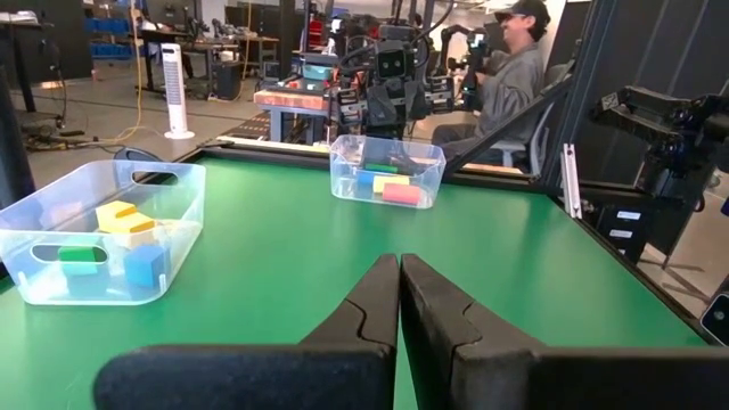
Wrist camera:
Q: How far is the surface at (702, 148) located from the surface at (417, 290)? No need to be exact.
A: 870 millimetres.
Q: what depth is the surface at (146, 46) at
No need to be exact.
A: 4396 millimetres.
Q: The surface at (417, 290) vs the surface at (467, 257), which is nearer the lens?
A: The surface at (417, 290).
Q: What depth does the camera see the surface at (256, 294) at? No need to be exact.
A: 380 millimetres.
